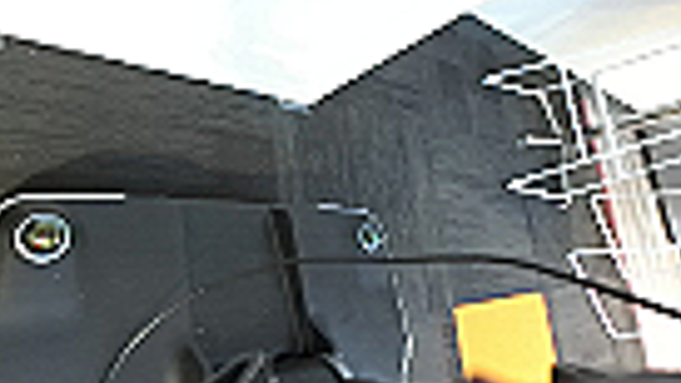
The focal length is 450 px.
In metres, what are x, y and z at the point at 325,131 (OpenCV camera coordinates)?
(-0.043, -0.169, 1.259)

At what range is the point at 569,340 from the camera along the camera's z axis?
76.62 inches

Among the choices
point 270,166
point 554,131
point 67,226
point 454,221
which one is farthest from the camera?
point 554,131

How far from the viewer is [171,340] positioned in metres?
0.580

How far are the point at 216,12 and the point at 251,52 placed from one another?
0.499 ft

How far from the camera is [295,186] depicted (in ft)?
3.737

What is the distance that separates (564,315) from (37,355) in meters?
2.021

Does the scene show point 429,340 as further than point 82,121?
Yes

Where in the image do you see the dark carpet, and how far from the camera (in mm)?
(434, 176), 1574 mm

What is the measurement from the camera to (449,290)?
1505 millimetres

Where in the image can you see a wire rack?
[608, 176]

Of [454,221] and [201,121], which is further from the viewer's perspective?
[454,221]

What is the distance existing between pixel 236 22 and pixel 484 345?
1284mm

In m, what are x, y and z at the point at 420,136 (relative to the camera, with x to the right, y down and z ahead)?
(0.277, -0.191, 1.570)

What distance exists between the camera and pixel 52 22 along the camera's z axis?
2.488ft

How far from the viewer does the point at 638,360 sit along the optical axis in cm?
236.7

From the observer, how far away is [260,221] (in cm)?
78.1

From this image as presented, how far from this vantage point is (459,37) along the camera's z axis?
1.964 metres

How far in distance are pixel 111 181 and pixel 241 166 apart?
294 mm
